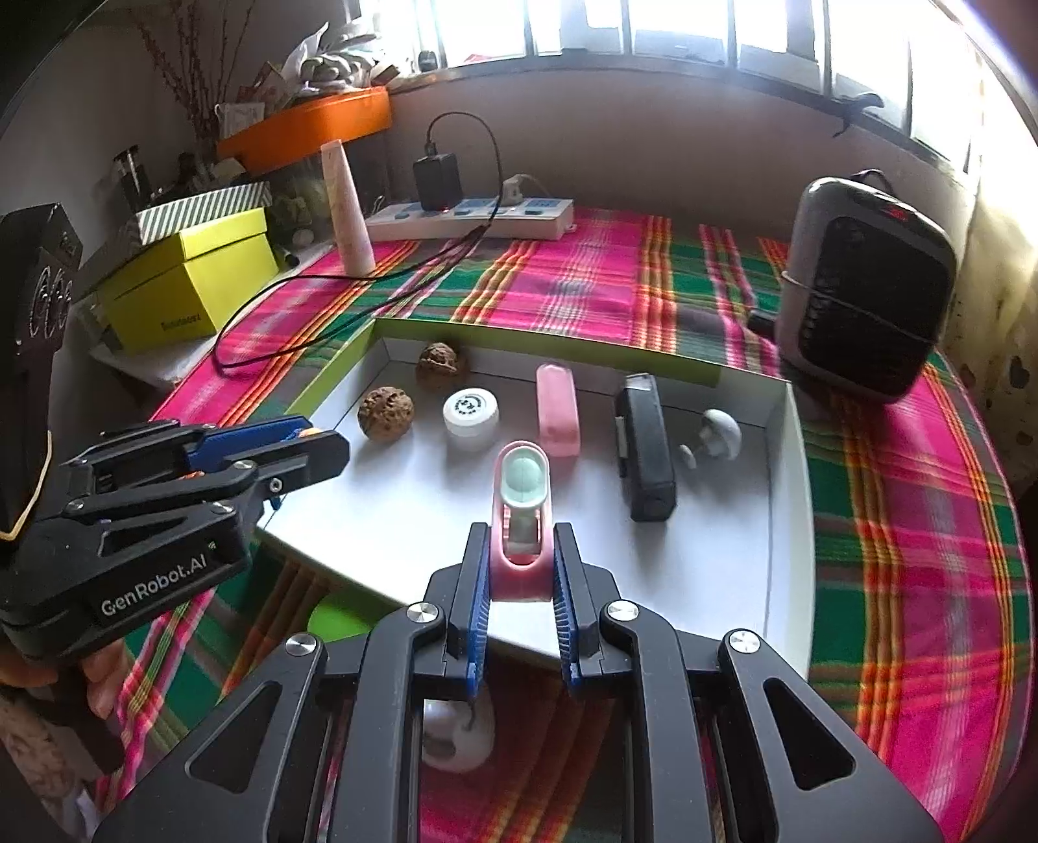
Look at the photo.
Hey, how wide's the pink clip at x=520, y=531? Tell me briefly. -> Close to 1.7 cm.
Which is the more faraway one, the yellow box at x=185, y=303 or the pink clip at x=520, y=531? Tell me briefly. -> Farther: the yellow box
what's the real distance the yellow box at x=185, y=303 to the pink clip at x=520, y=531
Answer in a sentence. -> My estimate is 45.6 cm.
